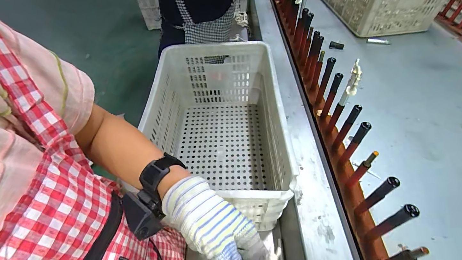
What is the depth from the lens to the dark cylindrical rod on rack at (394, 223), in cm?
34.6
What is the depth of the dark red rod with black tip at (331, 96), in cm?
54.2
